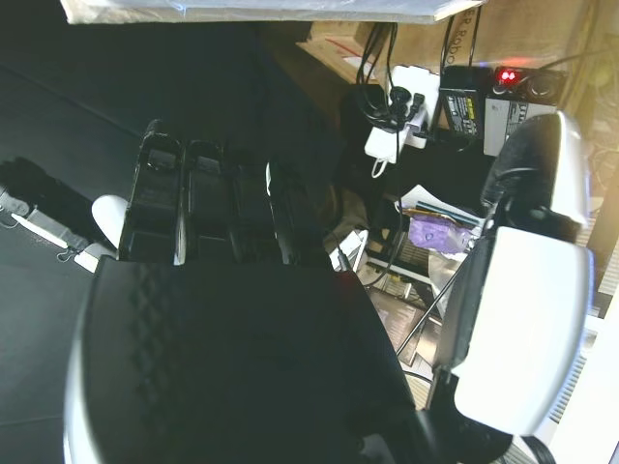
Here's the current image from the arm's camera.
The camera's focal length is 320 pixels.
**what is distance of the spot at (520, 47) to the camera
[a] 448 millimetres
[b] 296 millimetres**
[a]

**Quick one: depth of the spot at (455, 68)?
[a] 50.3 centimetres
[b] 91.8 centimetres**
[a]

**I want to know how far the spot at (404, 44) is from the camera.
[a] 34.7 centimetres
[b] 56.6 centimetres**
[b]

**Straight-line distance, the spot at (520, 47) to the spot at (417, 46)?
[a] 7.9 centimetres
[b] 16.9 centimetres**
[b]

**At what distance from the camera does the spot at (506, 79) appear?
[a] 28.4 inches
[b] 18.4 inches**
[b]

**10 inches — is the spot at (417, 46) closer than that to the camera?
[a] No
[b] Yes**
[a]

